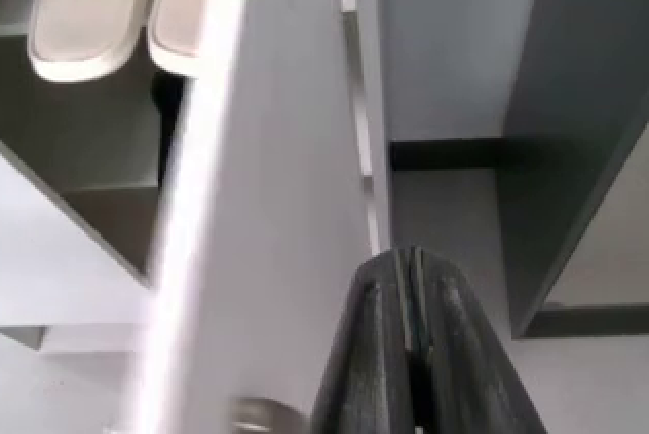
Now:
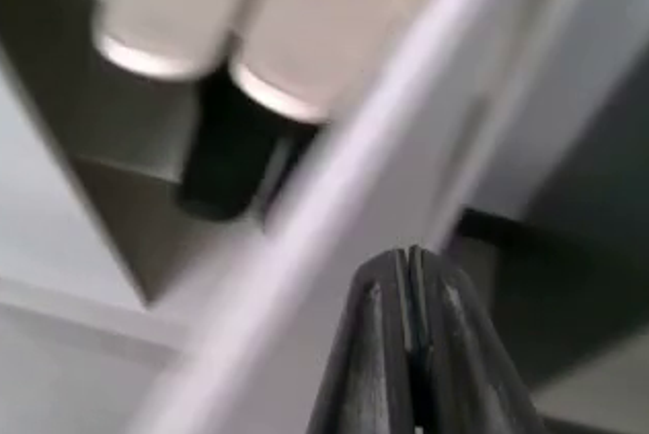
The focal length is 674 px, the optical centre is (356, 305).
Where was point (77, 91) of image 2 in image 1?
[52, 134]
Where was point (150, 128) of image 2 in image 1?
[128, 145]
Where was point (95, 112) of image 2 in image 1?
[73, 147]
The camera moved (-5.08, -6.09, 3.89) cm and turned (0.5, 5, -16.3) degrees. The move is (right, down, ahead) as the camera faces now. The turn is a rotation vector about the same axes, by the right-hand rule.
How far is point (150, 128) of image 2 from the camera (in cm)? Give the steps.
Same point in image 1: (128, 145)
Lens distortion: small
With the camera's turn undone = (128, 145) rotated by (-0.5, -5, 16.3) degrees = (117, 79)
Shift in y = 79 - 128 = -49 px
Pixels from centre = 79 - 305 = -226 px
Depth = (focal length × move down - pixels from centre × move ahead) / shift = (674 × (-6.09) - (-226) × 3.89) / (-49) = (-4104.66 - (-879.14)) / (-49) = -3225.52 / (-49) = 65.8 cm
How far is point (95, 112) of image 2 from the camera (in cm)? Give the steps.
Same point in image 1: (73, 147)
Lens distortion: small
With the camera's turn undone = (73, 147) rotated by (-0.5, -5, 16.3) degrees = (61, 63)
Shift in y = 63 - 112 = -49 px
Pixels from centre = 63 - 305 = -242 px
Depth = (focal length × move down - pixels from centre × move ahead) / shift = (674 × (-6.09) - (-242) × 3.89) / (-49) = (-4104.66 - (-941.38)) / (-49) = -3163.28 / (-49) = 64.6 cm
